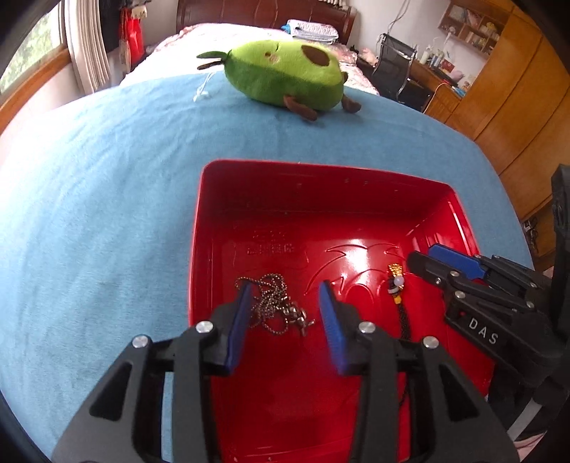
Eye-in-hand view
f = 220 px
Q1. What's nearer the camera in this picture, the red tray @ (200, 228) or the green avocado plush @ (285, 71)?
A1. the red tray

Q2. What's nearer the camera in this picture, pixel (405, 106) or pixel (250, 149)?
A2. pixel (250, 149)

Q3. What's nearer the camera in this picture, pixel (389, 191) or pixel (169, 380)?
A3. pixel (169, 380)

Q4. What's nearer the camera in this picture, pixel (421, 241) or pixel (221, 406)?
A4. pixel (221, 406)

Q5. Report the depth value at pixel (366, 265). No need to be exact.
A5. approximately 196 millimeters

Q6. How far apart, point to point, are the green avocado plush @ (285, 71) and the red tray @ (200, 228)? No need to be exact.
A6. approximately 233 millimeters

